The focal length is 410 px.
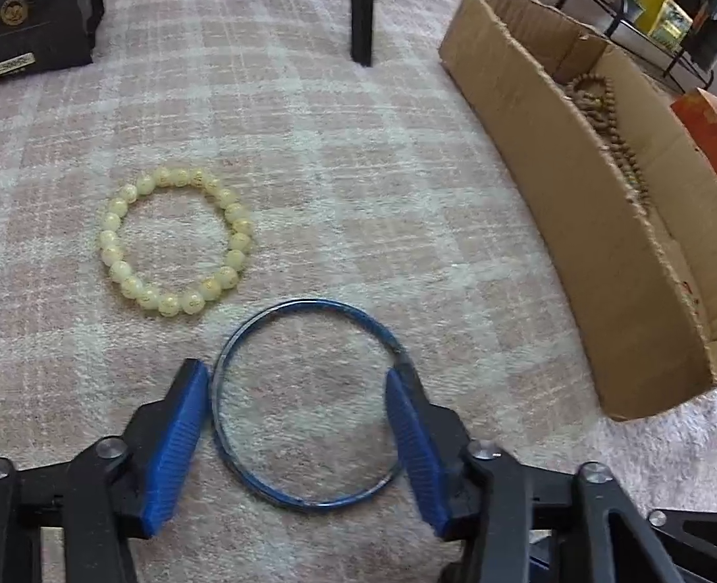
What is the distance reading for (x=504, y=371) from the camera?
153 millimetres

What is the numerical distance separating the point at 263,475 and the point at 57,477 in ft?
0.205

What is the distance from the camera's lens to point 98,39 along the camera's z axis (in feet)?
0.573

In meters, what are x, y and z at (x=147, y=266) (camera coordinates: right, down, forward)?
(-0.074, -0.008, 0.129)

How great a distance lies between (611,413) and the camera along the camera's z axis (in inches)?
6.17

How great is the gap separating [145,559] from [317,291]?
4.27 inches

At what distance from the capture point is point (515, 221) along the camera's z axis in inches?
7.53

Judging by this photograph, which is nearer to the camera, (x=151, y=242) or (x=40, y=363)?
(x=40, y=363)

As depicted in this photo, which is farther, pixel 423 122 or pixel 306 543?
pixel 423 122

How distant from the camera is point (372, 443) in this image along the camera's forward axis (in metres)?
0.127

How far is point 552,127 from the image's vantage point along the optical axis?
0.531 feet

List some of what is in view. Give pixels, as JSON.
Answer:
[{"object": "blue bangle", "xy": [307, 403]}]

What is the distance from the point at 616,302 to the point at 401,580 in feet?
0.439

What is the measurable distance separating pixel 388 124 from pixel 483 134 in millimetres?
62

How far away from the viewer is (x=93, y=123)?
14.7 centimetres

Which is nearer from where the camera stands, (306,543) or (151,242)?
(306,543)

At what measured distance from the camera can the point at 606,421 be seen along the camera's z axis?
15.9 centimetres

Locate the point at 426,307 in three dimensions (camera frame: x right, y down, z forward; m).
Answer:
(0.026, 0.006, 0.155)
